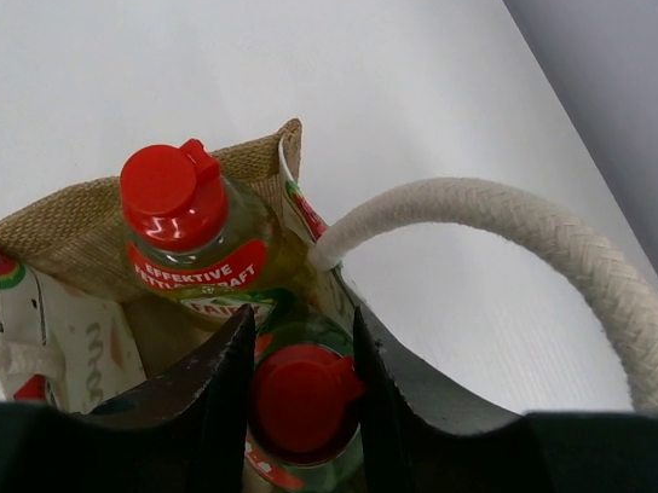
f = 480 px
(1) What's the distance from my viewpoint to the small brown canvas bag at column 76, row 227?
Solution: About 7.4 in.
(2) If I'm looking through this camera, how far away is the point at column 612, row 110?
Solution: About 14.3 in.
(3) From the camera's point of view, which is nearer: the point at column 598, row 51 or the red-capped dark green bottle at column 302, row 400?
Solution: The red-capped dark green bottle at column 302, row 400.
